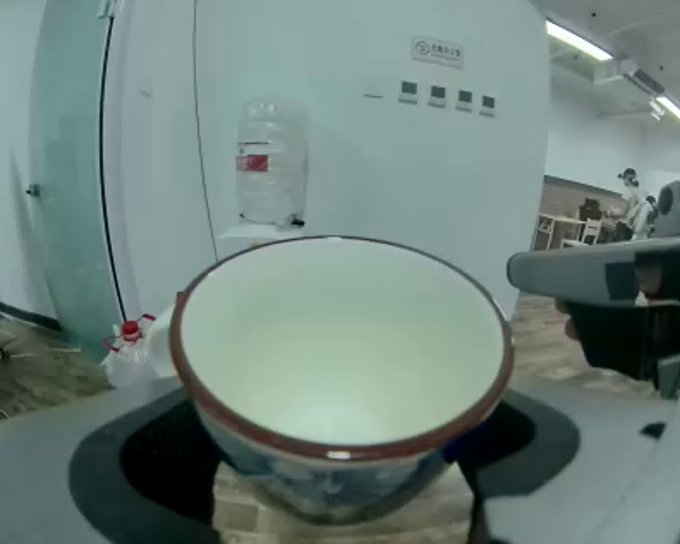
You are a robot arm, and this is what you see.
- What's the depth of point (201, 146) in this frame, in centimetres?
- 95.5 cm
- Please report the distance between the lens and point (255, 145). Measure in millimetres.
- 781 mm
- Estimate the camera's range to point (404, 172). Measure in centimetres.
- 109.1 cm
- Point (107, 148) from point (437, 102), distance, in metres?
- 1.384 m
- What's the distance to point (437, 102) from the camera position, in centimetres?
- 98.1 cm
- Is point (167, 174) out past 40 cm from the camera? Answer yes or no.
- Yes
